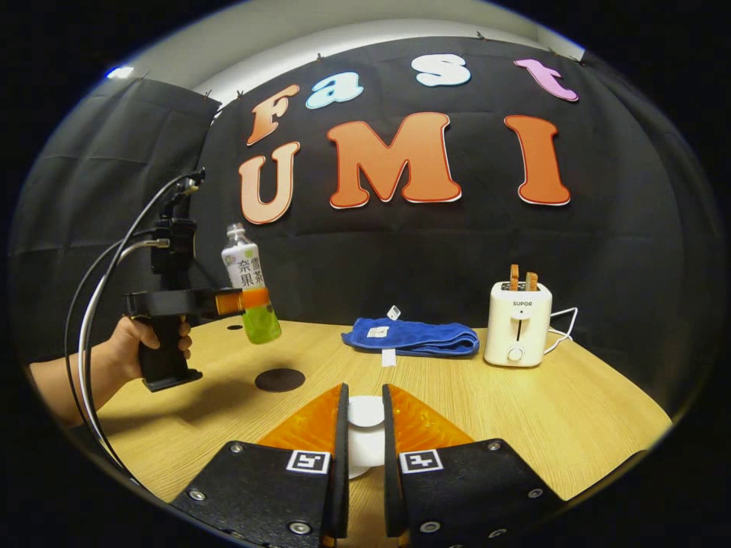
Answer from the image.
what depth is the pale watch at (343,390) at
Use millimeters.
No pale watch in view, so I can't say.
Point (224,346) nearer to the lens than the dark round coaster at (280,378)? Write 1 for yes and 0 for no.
0
